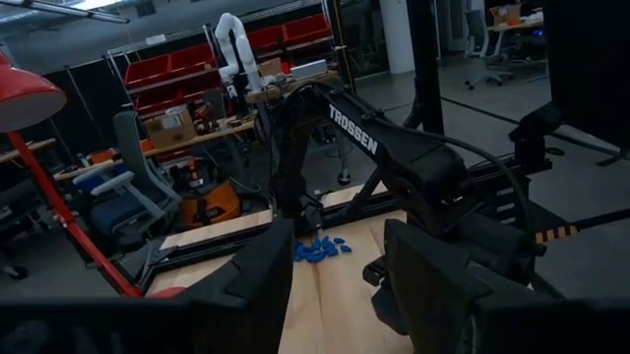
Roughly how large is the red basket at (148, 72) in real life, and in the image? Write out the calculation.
Real size ≈ 55.5 cm
Opposite edges: (125, 78), (168, 66)
Size in pixels = √((168 - 125)² + (78 - 66)²) = 45 px
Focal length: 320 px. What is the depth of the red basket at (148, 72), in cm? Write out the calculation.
Depth = focal length · real size / size in pixels = 320 · 55.5 / 45 = 394.7 cm
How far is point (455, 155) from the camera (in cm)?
34.0
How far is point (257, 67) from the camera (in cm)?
250.7
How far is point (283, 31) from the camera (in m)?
4.011
